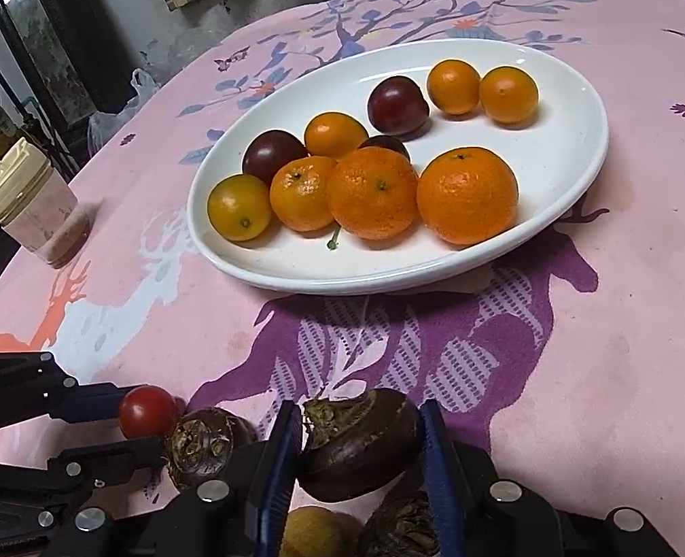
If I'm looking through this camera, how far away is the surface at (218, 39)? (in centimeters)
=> Its depth is about 116.1 centimeters.
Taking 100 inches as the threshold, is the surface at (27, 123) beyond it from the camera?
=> no
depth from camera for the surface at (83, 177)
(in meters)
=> The camera is 0.476 meters from the surface at (83, 177).
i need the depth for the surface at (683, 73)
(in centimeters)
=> Close to 22.6 centimeters.
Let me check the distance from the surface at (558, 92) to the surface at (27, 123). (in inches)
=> roughly 94.9 inches
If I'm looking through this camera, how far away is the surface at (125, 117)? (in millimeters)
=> 1154 millimeters.
